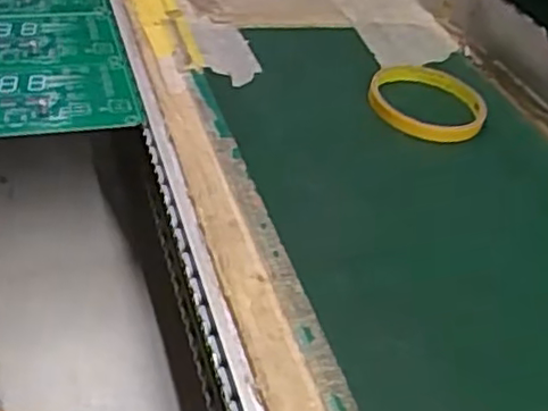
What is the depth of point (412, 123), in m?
0.505
